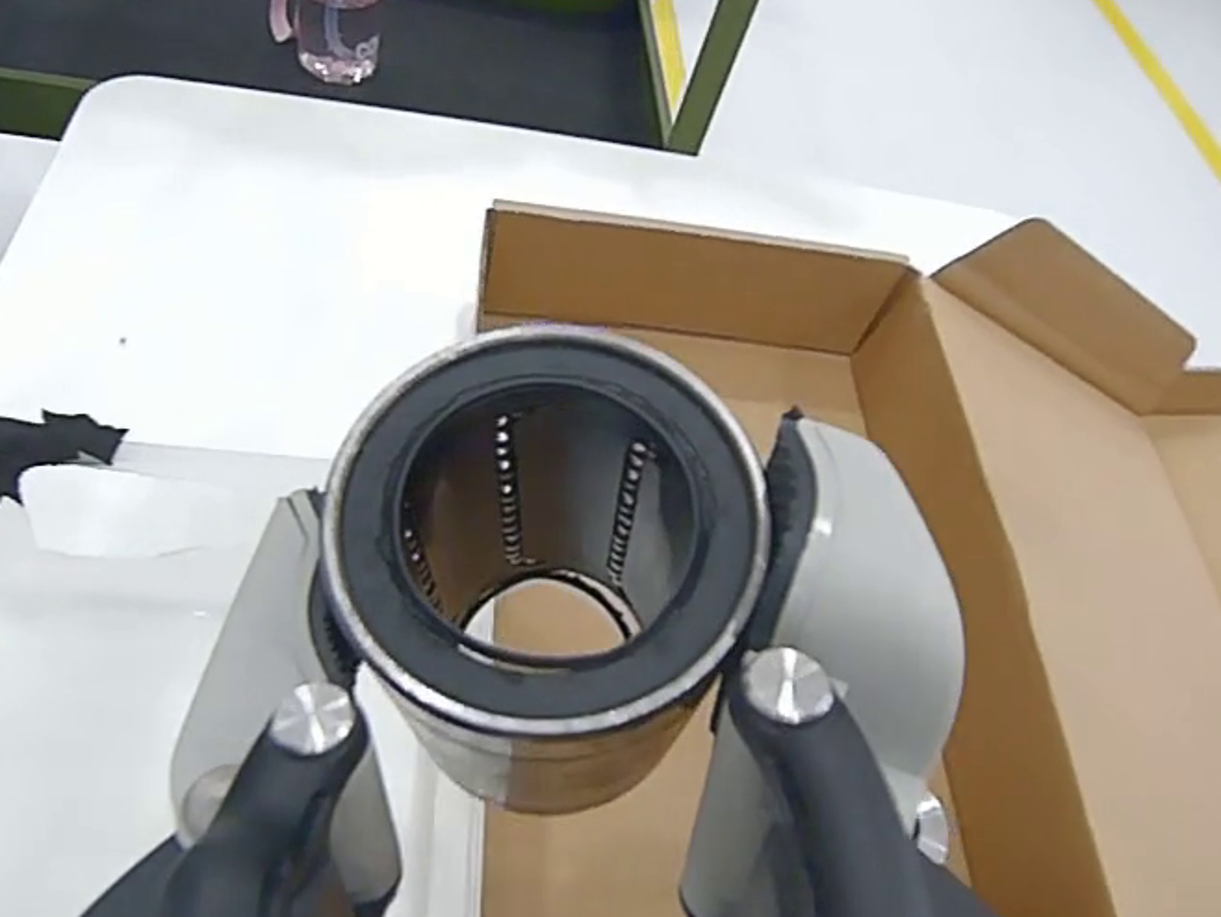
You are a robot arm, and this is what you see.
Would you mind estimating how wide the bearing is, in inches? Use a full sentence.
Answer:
The real width of the bearing is roughly 2.1 in.
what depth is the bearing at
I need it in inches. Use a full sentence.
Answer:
The bearing is at a depth of 3.8 in.
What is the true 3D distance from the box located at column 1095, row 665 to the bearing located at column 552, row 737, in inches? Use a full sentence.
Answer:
A straight line from the box to the bearing would be 12.7 in long.
